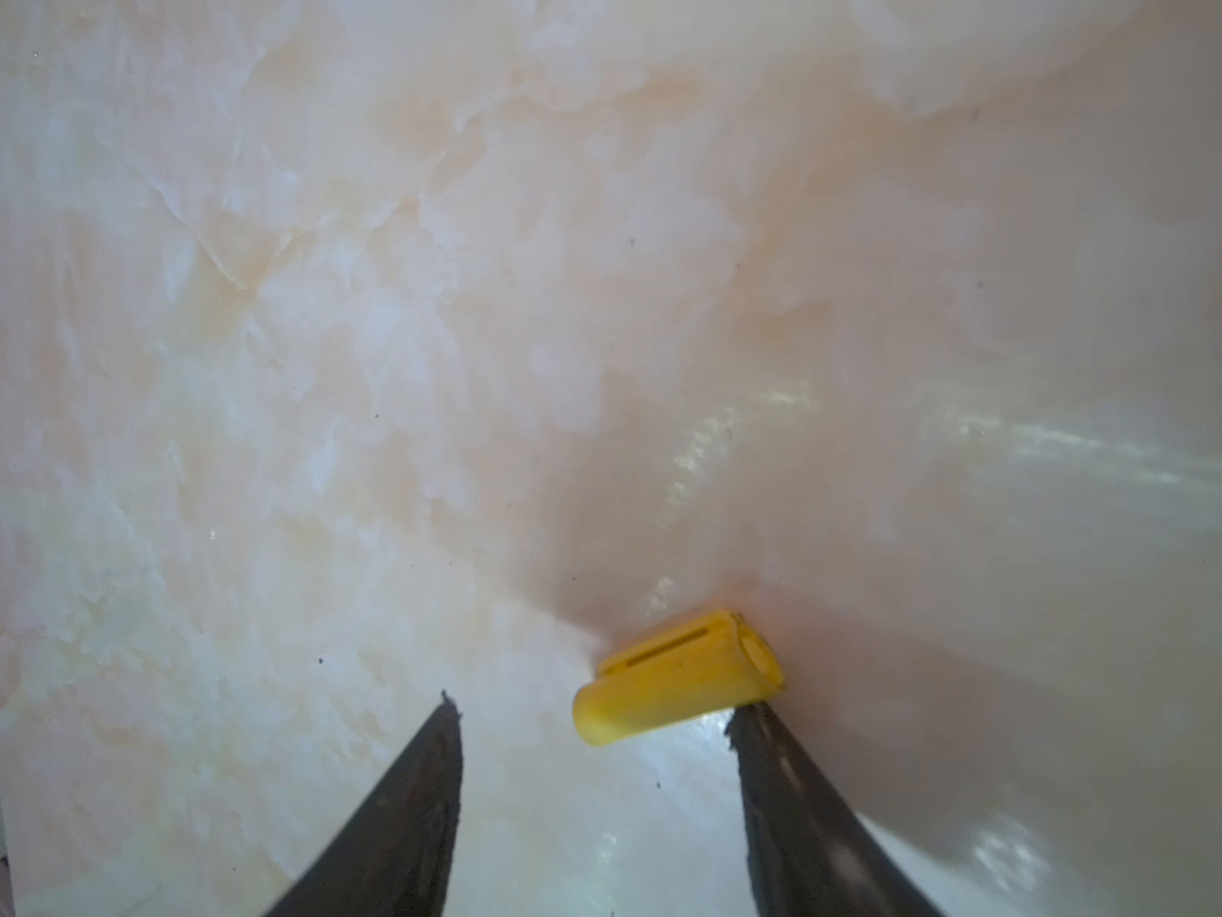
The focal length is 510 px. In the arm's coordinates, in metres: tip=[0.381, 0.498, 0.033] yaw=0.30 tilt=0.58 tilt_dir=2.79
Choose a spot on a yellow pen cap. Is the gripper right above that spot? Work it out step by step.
Yellow pen cap: at (675, 678)
Spot straight below the gripper: (615, 699)
Error right in the picture ≈ 0.013 m
Error up in the picture ≈ 0.009 m
Picture right, in the arm's axes = (cos(yaw), sin(yaw)) = (cos(0.30), sin(0.30)) = (0.955, 0.296)
Picture up, in the arm's axes = (-sin(yaw), cos(yaw)) = (-0.296, 0.955)
Move = error right · picture right + error up · picture up = 0.013 · (0.955, 0.296) + 0.009 · (-0.296, 0.955) = (0.010, 0.012) m
Target = tip + move = (0.381, 0.498) + (0.010, 0.012) = (0.391, 0.510) m
Distance to move = √(0.010² + 0.012²) = 0.016 m
Lined up (within 0.02 m)? 0.016 < 0.02, so yes
